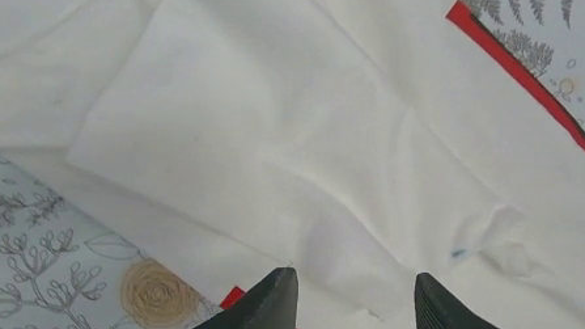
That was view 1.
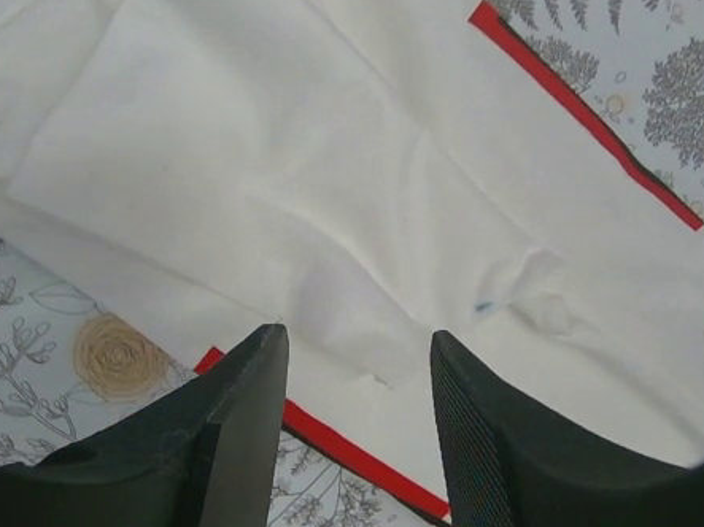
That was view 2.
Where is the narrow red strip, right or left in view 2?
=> right
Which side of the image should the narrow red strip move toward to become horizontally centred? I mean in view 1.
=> left
